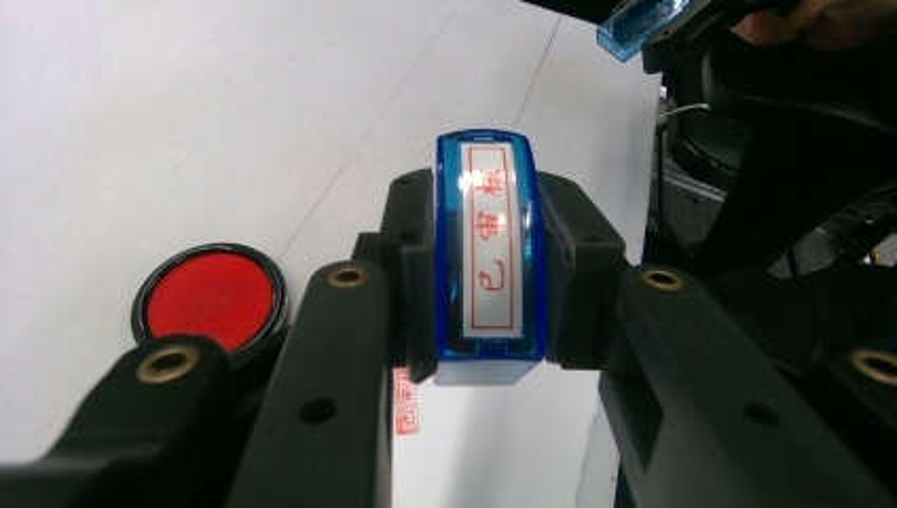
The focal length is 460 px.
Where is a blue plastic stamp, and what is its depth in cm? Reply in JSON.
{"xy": [489, 248], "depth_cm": 9.5}
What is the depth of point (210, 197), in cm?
26.6
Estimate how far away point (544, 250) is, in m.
0.096
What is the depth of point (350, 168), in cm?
29.5
